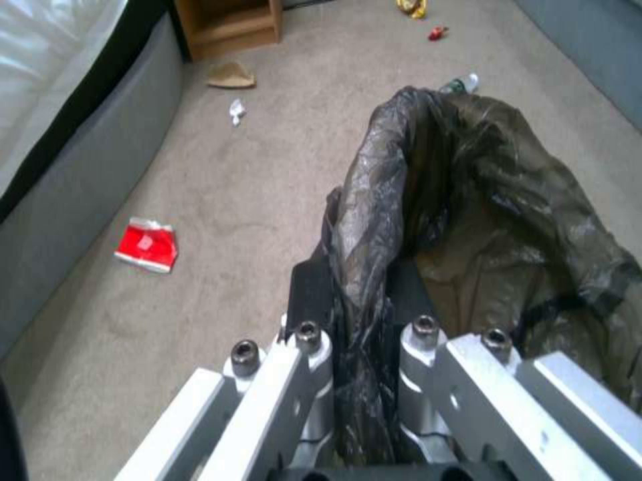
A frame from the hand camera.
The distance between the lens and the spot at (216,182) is 91 cm.
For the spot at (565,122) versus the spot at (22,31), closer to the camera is the spot at (22,31).
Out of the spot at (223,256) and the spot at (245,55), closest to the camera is the spot at (223,256).
